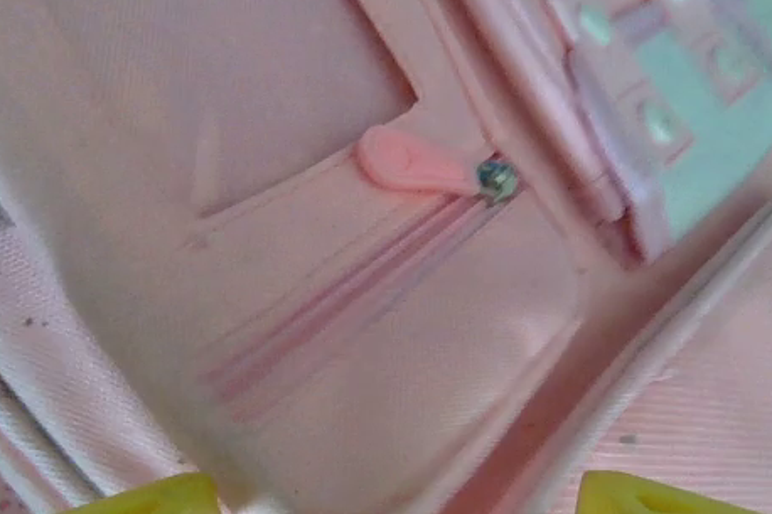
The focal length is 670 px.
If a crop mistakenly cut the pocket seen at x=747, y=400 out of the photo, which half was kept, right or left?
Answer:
left
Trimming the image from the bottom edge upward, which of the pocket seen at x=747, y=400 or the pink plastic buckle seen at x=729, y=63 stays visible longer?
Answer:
the pink plastic buckle
